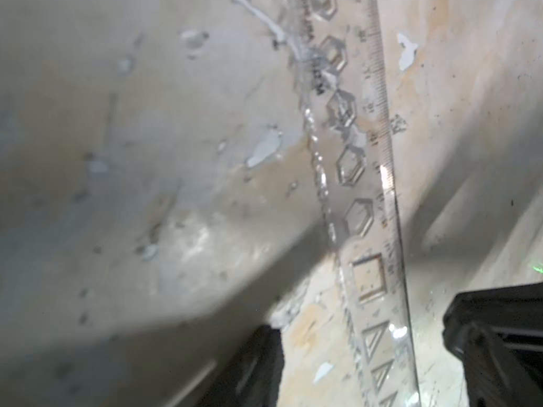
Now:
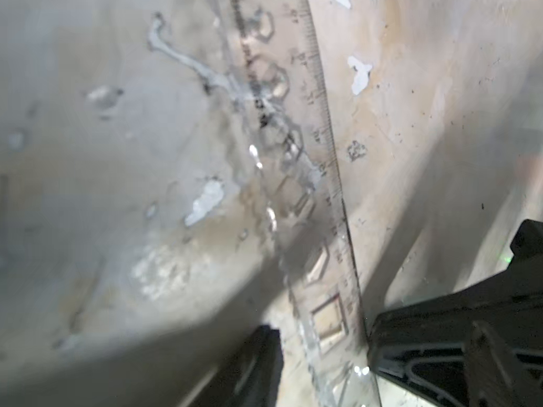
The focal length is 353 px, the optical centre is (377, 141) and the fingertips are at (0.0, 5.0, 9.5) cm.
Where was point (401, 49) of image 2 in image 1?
[446, 32]
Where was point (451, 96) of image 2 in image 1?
[490, 87]
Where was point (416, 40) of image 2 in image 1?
[461, 26]
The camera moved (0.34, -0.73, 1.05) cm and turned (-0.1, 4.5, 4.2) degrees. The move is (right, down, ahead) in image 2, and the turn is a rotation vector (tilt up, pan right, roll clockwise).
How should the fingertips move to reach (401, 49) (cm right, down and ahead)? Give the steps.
Match in image 1: (446, 32)
Lens distortion: small, but non-square pixels can throw off triangulation
Estimated depth ~ 12.4 cm
Right of the camera ~ 0.8 cm
Down from the camera ~ -3.0 cm
From the fingertips = (right, down, depth) - fingertips = (0.8, -3.0, 12.4) - (0.0, 5.0, 9.5) = (0.8, -8.0, 2.9) cm
Between the fingers? no
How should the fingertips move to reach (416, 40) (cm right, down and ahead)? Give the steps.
Match in image 1: (461, 26)
Lens distortion: small, but non-square pixels can throw off triangulation
Estimated depth ~ 13.1 cm
Right of the camera ~ 1.4 cm
Down from the camera ~ -3.5 cm
From the fingertips = (right, down, depth) - fingertips = (1.4, -3.5, 13.1) - (0.0, 5.0, 9.5) = (1.4, -8.5, 3.6) cm
Between the fingers? no
